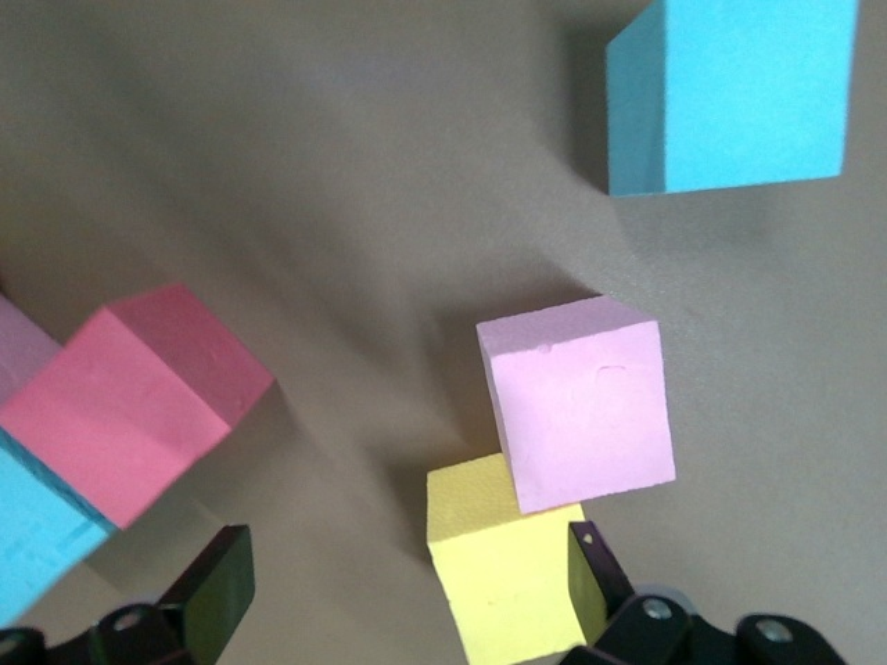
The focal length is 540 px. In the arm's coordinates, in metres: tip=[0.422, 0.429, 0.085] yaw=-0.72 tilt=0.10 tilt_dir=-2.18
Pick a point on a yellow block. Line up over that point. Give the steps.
Yellow block: at (501, 557)
Going straight down, the gripper lands at: (419, 422)
Gap right in the picture ≈ 0.032 m
Gap up in the picture ≈ -0.033 m
Picture right, in the arm's axes = (cos(yaw), sin(yaw)) = (cos(-0.72), sin(-0.72)) = (0.752, -0.659)
Picture up, in the arm's axes = (-sin(yaw), cos(yaw)) = (0.659, 0.752)
Move = gap right · picture right + gap up · picture up = 0.032 · (0.752, -0.659) + (-0.033) · (0.659, 0.752) = (0.002, -0.046) m
New position = tip + move = (0.422, 0.429) + (0.002, -0.046) = (0.424, 0.383) m
Length of the move = √(0.002² + (-0.046)²) = 0.046 m
Already lined up (within 0.02 m)? 0.046 ≥ 0.02, so no
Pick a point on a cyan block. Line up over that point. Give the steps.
Cyan block: at (728, 90)
Going straight down, the gripper lands at: (419, 422)
Gap right in the picture ≈ 0.102 m
Gap up in the picture ≈ 0.131 m
Picture right, in the arm's axes = (cos(yaw), sin(yaw)) = (cos(-0.72), sin(-0.72)) = (0.752, -0.659)
Picture up, in the arm's axes = (-sin(yaw), cos(yaw)) = (0.659, 0.752)
Move = gap right · picture right + gap up · picture up = 0.102 · (0.752, -0.659) + 0.131 · (0.659, 0.752) = (0.163, 0.031) m
New position = tip + move = (0.422, 0.429) + (0.163, 0.031) = (0.585, 0.460) m
Length of the move = √(0.163² + 0.031²) = 0.166 m
Already lined up (within 0.02 m)? 0.166 ≥ 0.02, so no
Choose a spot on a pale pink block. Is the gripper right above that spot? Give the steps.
Pale pink block: at (25, 347)
Going straight down, the gripper lands at: (419, 422)
Gap right in the picture ≈ -0.164 m
Gap up in the picture ≈ 0.043 m
Picture right, in the arm's axes = (cos(yaw), sin(yaw)) = (cos(-0.72), sin(-0.72)) = (0.752, -0.659)
Picture up, in the arm's axes = (-sin(yaw), cos(yaw)) = (0.659, 0.752)
Move = gap right · picture right + gap up · picture up = -0.164 · (0.752, -0.659) + 0.043 · (0.659, 0.752) = (-0.095, 0.140) m
New position = tip + move = (0.422, 0.429) + (-0.095, 0.140) = (0.327, 0.569) m
Length of the move = √((-0.095)² + 0.140²) = 0.169 m
Lined up (within 0.02 m)? 0.169 ≥ 0.02, so no
